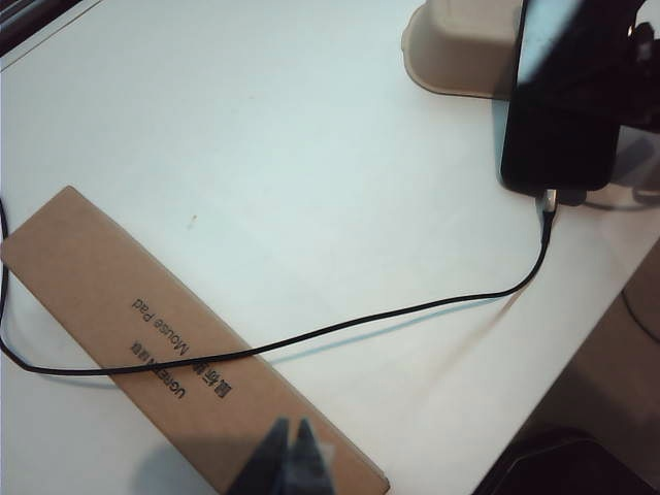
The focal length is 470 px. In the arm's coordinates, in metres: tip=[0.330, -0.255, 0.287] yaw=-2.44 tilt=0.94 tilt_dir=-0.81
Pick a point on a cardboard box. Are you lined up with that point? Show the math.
Cardboard box: pixel (155, 340)
Going straight down, the gripper lands at: (344, 453)
Error right in the image ≈ -0.118 m
Error up in the image ≈ 0.062 m
Image right, in the arm's axes = (cos(yaw), sin(yaw)) = (cos(-2.44), sin(-2.44)) = (-0.764, -0.645)
Image up, in the arm's axes = (-sin(yaw), cos(yaw)) = (0.645, -0.764)
Move = error right × image right + error up × image up = -0.118 × (-0.764, -0.645) + 0.062 × (0.645, -0.764) = (0.130, 0.029) m
Target = tip + move = (0.330, -0.255) + (0.130, 0.029) = (0.460, -0.226) m
Distance to move = √(0.130² + 0.029²) = 0.133 m
Lined up (within 0.02 m)? 0.133 ≥ 0.02, so no
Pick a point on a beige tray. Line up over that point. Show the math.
Beige tray: pixel (454, 52)
Going straight down, the gripper lands at: (344, 453)
Error right in the image ≈ 0.089 m
Error up in the image ≈ 0.320 m
Image right, in the arm's axes = (cos(yaw), sin(yaw)) = (cos(-2.44), sin(-2.44)) = (-0.764, -0.645)
Image up, in the arm's axes = (-sin(yaw), cos(yaw)) = (0.645, -0.764)
Move = error right × image right + error up × image up = 0.089 × (-0.764, -0.645) + 0.320 × (0.645, -0.764) = (0.138, -0.302) m
Target = tip + move = (0.330, -0.255) + (0.138, -0.302) = (0.468, -0.557) m
Distance to move = √(0.138² + (-0.302)²) = 0.332 m
Lined up before the move (within 0.02 m)? 0.332 ≥ 0.02, so no
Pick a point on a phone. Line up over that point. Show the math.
Phone: pixel (562, 98)
Going straight down, the gripper lands at: (344, 453)
Error right in the image ≈ 0.166 m
Error up in the image ≈ 0.260 m
Image right, in the arm's axes = (cos(yaw), sin(yaw)) = (cos(-2.44), sin(-2.44)) = (-0.764, -0.645)
Image up, in the arm's axes = (-sin(yaw), cos(yaw)) = (0.645, -0.764)
Move = error right × image right + error up × image up = 0.166 × (-0.764, -0.645) + 0.260 × (0.645, -0.764) = (0.041, -0.306) m
Target = tip + move = (0.330, -0.255) + (0.041, -0.306) = (0.371, -0.561) m
Distance to move = √(0.041² + (-0.306)²) = 0.309 m
Lined up before the move (within 0.02 m)? 0.309 ≥ 0.02, so no
